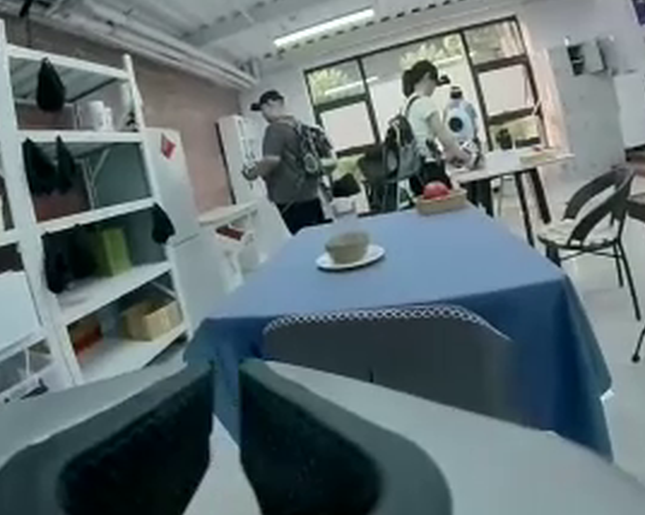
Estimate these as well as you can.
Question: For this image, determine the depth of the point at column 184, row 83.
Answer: 12 ft

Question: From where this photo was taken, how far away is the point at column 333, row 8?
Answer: 13 ft

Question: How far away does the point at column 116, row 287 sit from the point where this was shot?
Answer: 6 ft

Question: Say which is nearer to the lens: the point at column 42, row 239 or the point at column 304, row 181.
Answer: the point at column 42, row 239

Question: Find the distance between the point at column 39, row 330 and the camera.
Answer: 4 ft

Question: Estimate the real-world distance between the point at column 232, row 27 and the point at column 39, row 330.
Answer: 12 ft

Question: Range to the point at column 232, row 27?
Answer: 11 ft

